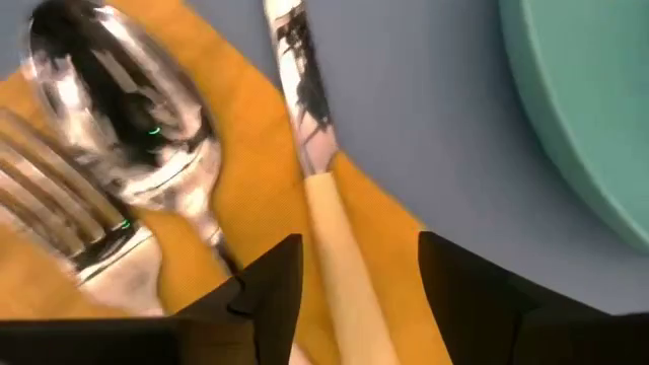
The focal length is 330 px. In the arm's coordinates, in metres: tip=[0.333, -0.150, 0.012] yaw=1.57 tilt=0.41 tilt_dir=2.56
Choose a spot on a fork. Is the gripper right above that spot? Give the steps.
Fork: at (61, 203)
Spot straight below the gripper: (356, 242)
Offset right in the picture ≈ -0.086 m
Offset up in the picture ≈ 0.015 m
Picture right, in the arm's axes = (cos(yaw), sin(yaw)) = (cos(1.57), sin(1.57)) = (0.001, 1.000)
Picture up, in the arm's axes = (-sin(yaw), cos(yaw)) = (-1.000, 0.001)
Move = offset right × picture right + offset up × picture up = -0.086 × (0.001, 1.000) + 0.015 × (-1.000, 0.001) = (-0.015, -0.086) m
Goal = tip + move = (0.333, -0.150) + (-0.015, -0.086) = (0.318, -0.236) m
Distance to move = √((-0.015)² + (-0.086)²) = 0.087 m
Lined up (within 0.02 m)? 0.087 ≥ 0.02, so no
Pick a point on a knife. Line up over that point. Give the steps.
Knife: at (315, 173)
Spot straight below the gripper: (356, 242)
Offset right in the picture ≈ -0.013 m
Offset up in the picture ≈ 0.023 m
Picture right, in the arm's axes = (cos(yaw), sin(yaw)) = (cos(1.57), sin(1.57)) = (0.001, 1.000)
Picture up, in the arm's axes = (-sin(yaw), cos(yaw)) = (-1.000, 0.001)
Move = offset right × picture right + offset up × picture up = -0.013 × (0.001, 1.000) + 0.023 × (-1.000, 0.001) = (-0.023, -0.013) m
Goal = tip + move = (0.333, -0.150) + (-0.023, -0.013) = (0.310, -0.163) m
Distance to move = √((-0.023)² + (-0.013)²) = 0.026 m
Lined up to begin with (within 0.02 m)? 0.026 ≥ 0.02, so no
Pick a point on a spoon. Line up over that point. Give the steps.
Spoon: at (121, 112)
Spot straight below the gripper: (356, 242)
Offset right in the picture ≈ -0.071 m
Offset up in the picture ≈ 0.041 m
Picture right, in the arm's axes = (cos(yaw), sin(yaw)) = (cos(1.57), sin(1.57)) = (0.001, 1.000)
Picture up, in the arm's axes = (-sin(yaw), cos(yaw)) = (-1.000, 0.001)
Move = offset right × picture right + offset up × picture up = -0.071 × (0.001, 1.000) + 0.041 × (-1.000, 0.001) = (-0.041, -0.071) m
Goal = tip + move = (0.333, -0.150) + (-0.041, -0.071) = (0.292, -0.221) m
Distance to move = √((-0.041)² + (-0.071)²) = 0.082 m
Lined up to begin with (within 0.02 m)? 0.082 ≥ 0.02, so no
